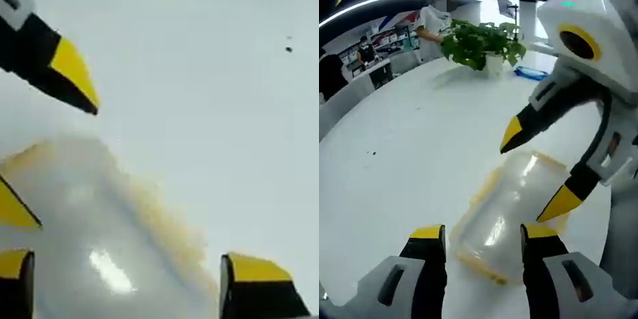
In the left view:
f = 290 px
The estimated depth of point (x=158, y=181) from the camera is 26 cm.
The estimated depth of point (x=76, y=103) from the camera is 16 cm.
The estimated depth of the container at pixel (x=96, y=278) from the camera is 21 cm.
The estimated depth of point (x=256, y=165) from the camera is 27 cm.
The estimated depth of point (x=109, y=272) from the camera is 22 cm.
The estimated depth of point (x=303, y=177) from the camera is 27 cm.
